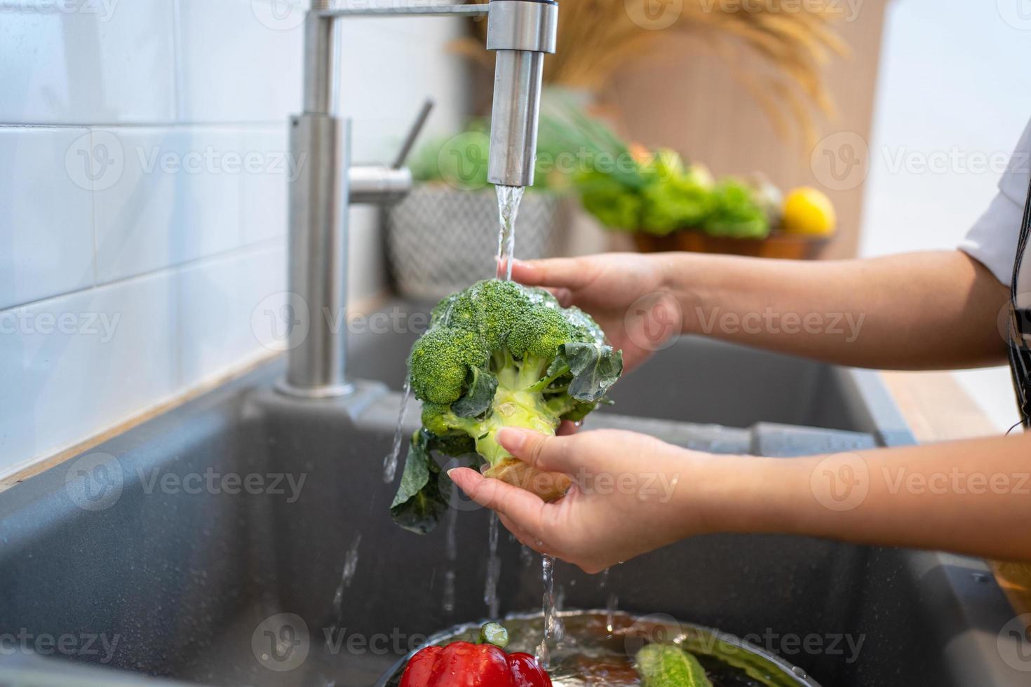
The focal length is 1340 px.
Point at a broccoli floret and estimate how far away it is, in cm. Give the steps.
Position in the image: (498, 380)
Edge pixels: (391, 508), (576, 308)
Size in pixels = √((576 - 391)² + (508 - 308)²) = 272 px
Real size ≈ 18.3 cm
Distance = focal length · real size / size in pixels = 1340 · 18.3 / 272 = 90.2 cm
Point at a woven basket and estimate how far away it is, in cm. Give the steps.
Position in the image: (461, 238)
Edge pixels: (386, 252), (558, 215)
Size in pixels = √((558 - 386)² + (252 - 215)²) = 176 px
Real size ≈ 18.9 cm
Distance = focal length · real size / size in pixels = 1340 · 18.9 / 176 = 143.9 cm
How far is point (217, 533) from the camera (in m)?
1.02
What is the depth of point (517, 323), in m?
0.89
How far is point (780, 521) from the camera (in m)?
0.78
